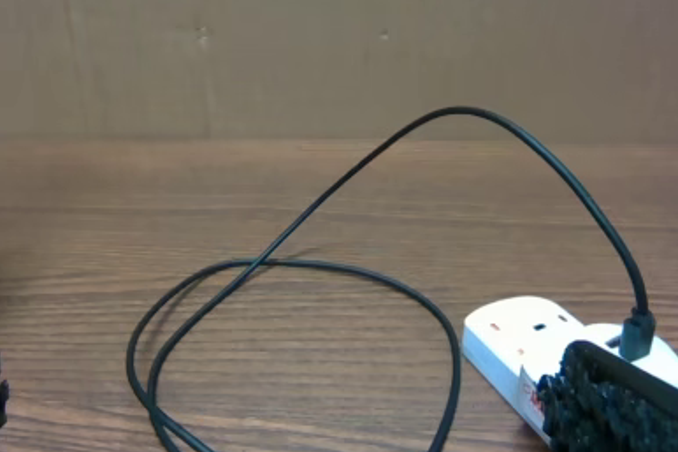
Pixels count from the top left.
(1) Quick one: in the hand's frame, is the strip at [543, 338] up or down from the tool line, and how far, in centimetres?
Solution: down: 14.7 cm
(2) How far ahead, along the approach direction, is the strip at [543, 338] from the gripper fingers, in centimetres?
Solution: 17.1 cm
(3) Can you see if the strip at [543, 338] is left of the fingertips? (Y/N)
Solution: N
